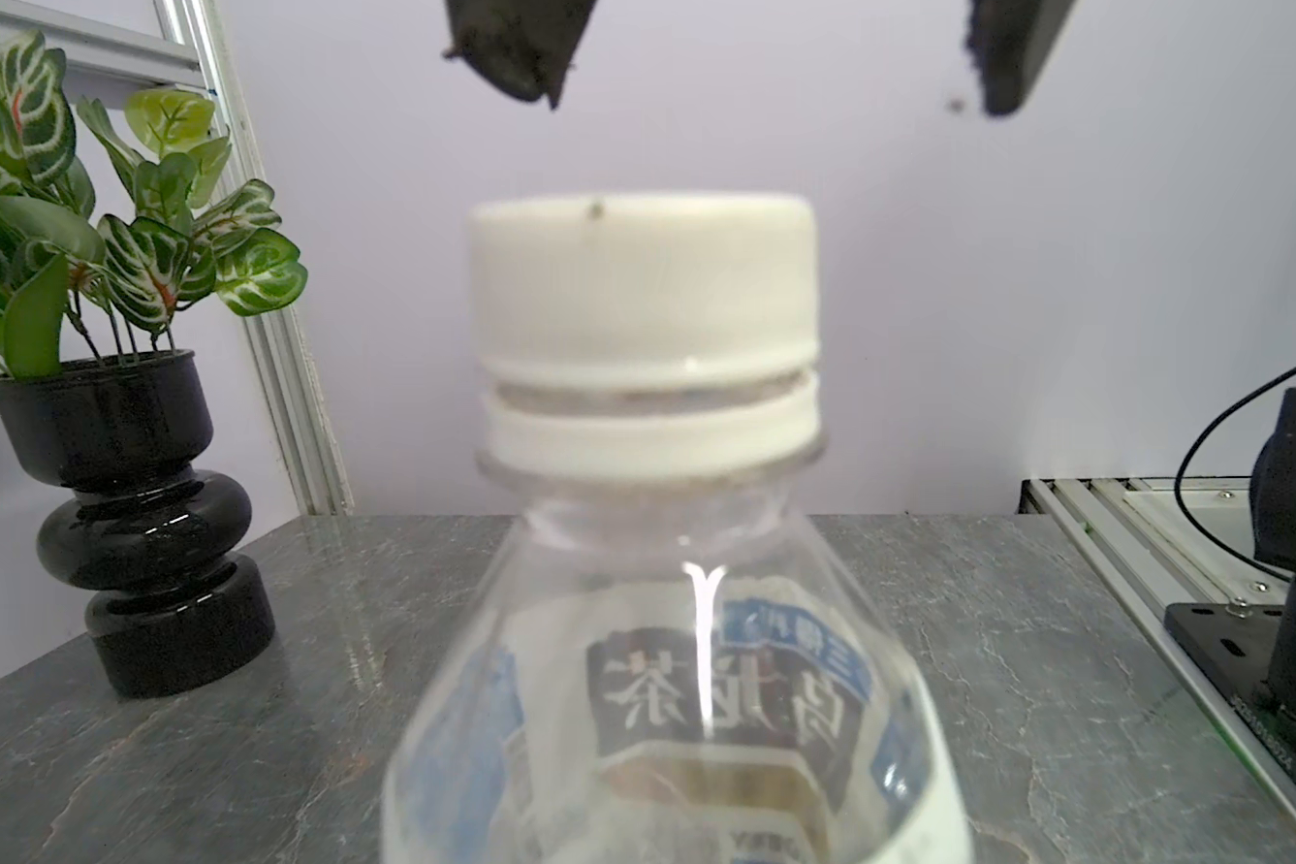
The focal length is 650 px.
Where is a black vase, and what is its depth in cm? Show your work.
Pixel: (106, 428)
Opposite edges: (95, 360), (190, 687)
Size in the image = sqrt((190 - 95)**2 + (687 - 360)**2) = 341 px
Physical size ~ 18.0 cm
Distance = focal length * physical size / size in the image = 650 * 18.0 / 341 = 34.3 cm
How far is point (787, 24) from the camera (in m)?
0.503
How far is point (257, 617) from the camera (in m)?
0.420
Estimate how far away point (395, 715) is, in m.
0.350
